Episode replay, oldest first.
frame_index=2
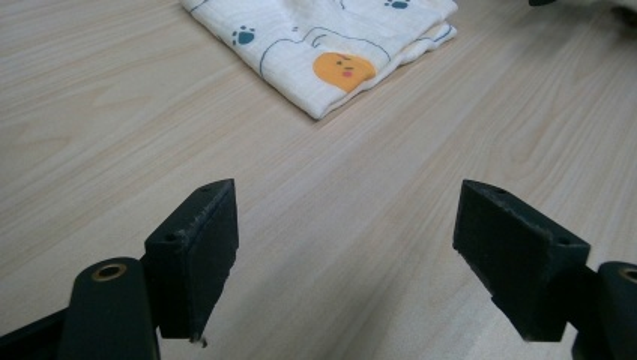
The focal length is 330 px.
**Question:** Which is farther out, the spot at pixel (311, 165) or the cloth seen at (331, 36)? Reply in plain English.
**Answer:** Probably the cloth seen at (331, 36).

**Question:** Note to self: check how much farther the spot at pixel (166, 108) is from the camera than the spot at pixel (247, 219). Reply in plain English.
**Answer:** Approximately 3.1 centimeters.

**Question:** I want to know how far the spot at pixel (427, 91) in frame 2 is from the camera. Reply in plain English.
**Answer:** Around 19.7 centimeters.

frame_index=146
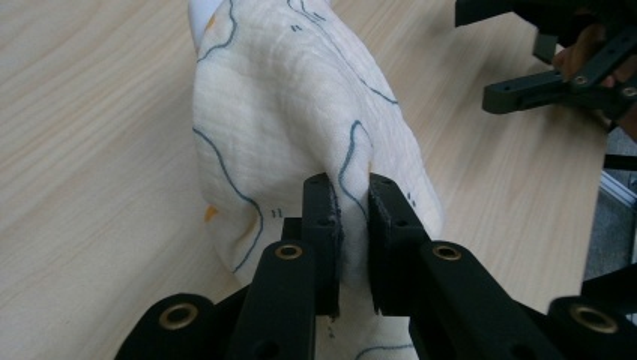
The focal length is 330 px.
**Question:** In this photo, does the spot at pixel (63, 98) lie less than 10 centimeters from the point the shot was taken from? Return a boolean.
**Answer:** False

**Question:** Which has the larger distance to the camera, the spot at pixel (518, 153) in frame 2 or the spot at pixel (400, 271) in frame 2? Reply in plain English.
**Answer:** I think the spot at pixel (518, 153) in frame 2.

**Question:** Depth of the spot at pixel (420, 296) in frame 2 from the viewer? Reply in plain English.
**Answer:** Somewhere near 12.7 centimeters.

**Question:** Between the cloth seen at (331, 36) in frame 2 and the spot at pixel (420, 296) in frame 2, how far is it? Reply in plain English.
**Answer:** They're about 15.3 centimeters apart.

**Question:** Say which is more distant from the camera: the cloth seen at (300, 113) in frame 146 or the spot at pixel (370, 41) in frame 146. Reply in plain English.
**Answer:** The spot at pixel (370, 41) in frame 146 is further away.

